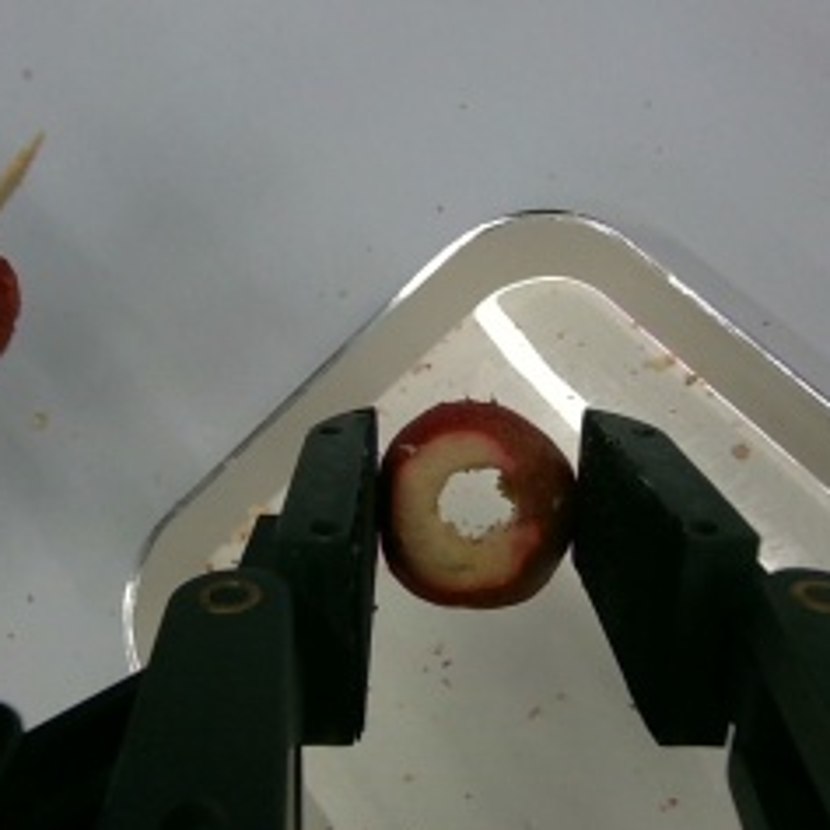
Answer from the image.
deeper object, the shallow white rectangular metal tray vs the round fruit slice located at (x=478, y=558)	The shallow white rectangular metal tray
